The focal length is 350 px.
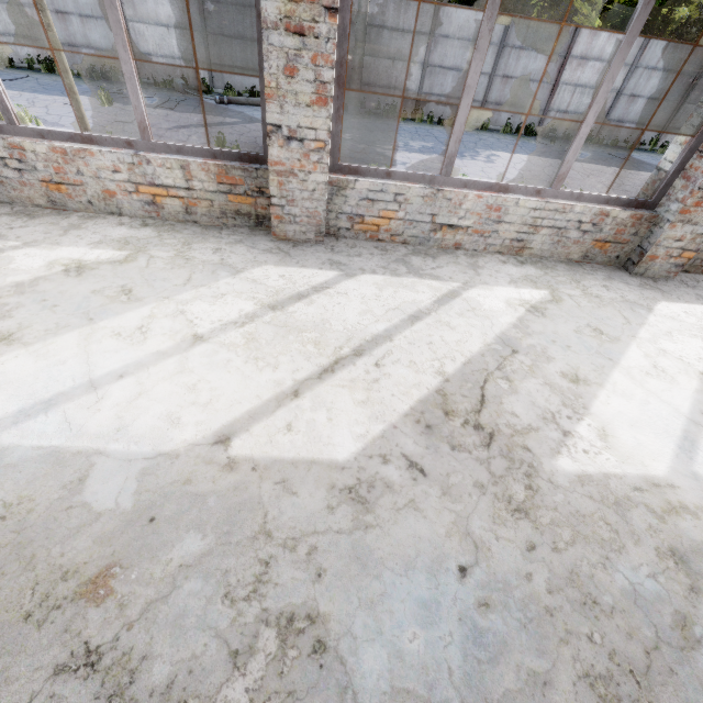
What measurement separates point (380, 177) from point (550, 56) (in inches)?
661

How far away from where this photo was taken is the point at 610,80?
3340 millimetres

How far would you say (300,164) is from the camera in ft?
11.6

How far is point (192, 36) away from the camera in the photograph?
13.9 metres

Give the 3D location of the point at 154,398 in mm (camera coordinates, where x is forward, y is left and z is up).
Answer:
(2375, 1332, -315)

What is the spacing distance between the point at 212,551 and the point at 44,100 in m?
16.0

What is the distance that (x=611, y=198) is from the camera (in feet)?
13.5

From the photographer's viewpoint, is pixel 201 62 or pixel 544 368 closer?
pixel 544 368

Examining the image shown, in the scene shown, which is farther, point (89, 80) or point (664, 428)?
point (89, 80)

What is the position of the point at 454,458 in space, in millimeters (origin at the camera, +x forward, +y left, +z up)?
(2303, -673, -702)

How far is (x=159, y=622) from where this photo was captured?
1.55 metres

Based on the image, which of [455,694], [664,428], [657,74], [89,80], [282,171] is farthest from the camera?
[657,74]

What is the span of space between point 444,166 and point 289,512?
3.74m

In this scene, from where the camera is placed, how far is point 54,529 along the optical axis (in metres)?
1.76

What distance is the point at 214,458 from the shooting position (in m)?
2.12

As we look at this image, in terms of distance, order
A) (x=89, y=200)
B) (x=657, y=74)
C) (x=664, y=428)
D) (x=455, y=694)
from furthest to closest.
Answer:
(x=657, y=74) → (x=89, y=200) → (x=664, y=428) → (x=455, y=694)

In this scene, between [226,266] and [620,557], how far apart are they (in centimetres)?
381

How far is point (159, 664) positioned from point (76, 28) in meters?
21.1

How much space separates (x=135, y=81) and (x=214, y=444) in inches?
139

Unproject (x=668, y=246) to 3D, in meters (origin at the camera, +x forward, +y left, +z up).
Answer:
(4.20, -3.79, 1.25)

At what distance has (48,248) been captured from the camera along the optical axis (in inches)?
137

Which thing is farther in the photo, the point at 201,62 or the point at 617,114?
the point at 617,114

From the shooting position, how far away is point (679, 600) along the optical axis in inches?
72.9
